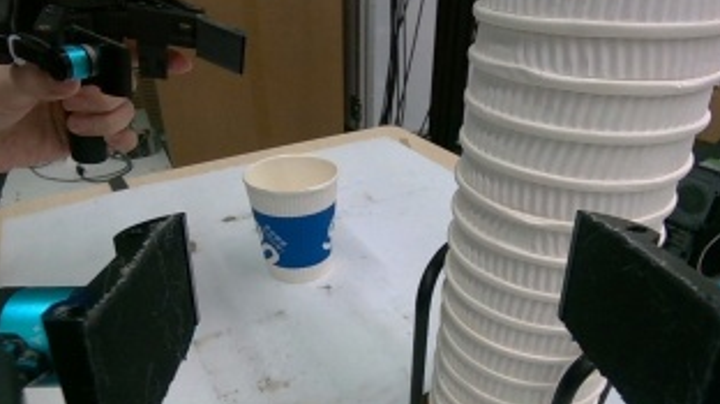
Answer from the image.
> Tell me if the single cup is wider than 0.038 m. Write 1 for yes and 0 for no.
1
> real length of the single cup?
0.108 m.
